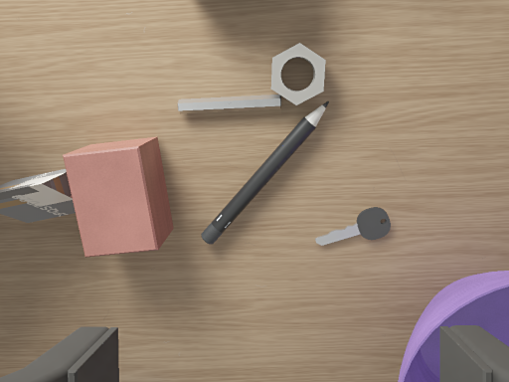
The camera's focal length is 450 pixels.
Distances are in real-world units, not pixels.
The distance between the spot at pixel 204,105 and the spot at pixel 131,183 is 6.7cm.
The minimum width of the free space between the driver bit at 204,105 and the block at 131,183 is 2.3cm.
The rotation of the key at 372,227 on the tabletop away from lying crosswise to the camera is 19 deg.
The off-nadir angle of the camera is 16 deg.
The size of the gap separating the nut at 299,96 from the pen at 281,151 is 0.8cm.
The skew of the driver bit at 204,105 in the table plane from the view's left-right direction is 3 deg.
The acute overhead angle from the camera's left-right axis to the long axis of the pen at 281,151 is 50 deg.
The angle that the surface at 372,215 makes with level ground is 1 deg.
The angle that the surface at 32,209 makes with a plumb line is 32 deg.
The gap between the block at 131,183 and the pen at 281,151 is 2.0cm.
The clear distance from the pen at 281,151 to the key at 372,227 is 5.2cm.
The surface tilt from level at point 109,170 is 0 deg.
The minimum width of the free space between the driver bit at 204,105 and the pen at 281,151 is 1.5cm.
